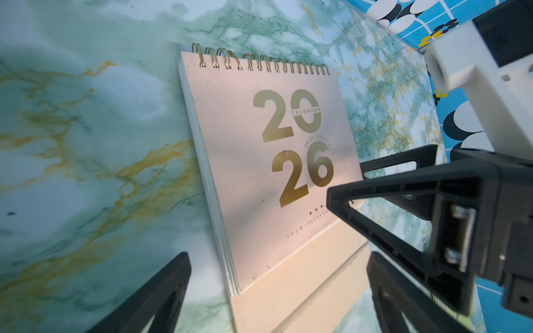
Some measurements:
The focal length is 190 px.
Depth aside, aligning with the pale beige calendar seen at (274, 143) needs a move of 0.0 inches to the left and 1.2 inches up.
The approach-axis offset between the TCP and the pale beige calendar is 2.7 inches.
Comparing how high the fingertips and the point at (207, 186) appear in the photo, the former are lower.
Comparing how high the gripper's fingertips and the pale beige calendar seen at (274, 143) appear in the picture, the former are lower.
